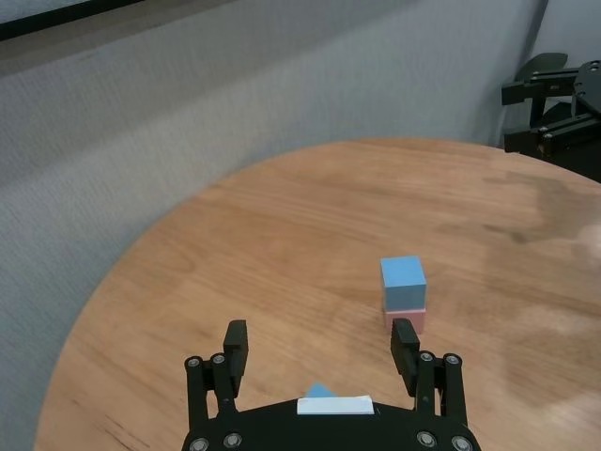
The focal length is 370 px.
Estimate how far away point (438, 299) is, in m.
0.327
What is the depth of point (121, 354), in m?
0.337
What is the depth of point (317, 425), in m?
0.100
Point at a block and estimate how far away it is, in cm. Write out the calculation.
Location: (404, 279)
Edge pixels: (401, 256), (406, 309)
Apparent size = √((406 − 401)² + (309 − 256)²) = 53 px
True size ≈ 4.1 cm
Depth = focal length × true size / apparent size = 370 × 4.1 / 53 = 28.6 cm
